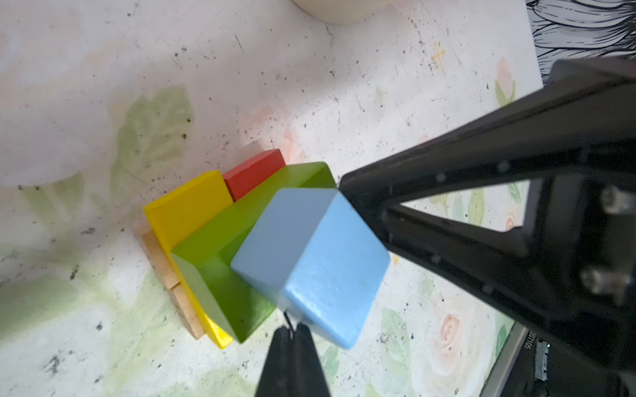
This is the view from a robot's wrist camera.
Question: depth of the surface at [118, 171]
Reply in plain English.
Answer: Relative to the camera, the surface at [118, 171] sits at a depth of 13.1cm.

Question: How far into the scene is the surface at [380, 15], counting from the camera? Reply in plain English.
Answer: The distance between the lens and the surface at [380, 15] is 24.0cm.

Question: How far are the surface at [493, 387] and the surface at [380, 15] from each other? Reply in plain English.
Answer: The estimated distance from the surface at [380, 15] to the surface at [493, 387] is 34.6cm.

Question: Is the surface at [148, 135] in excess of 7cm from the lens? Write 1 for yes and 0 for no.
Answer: 1

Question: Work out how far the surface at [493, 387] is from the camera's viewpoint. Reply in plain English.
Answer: The depth of the surface at [493, 387] is 35.6cm.

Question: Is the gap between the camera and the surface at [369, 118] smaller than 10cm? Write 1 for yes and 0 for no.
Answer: 0

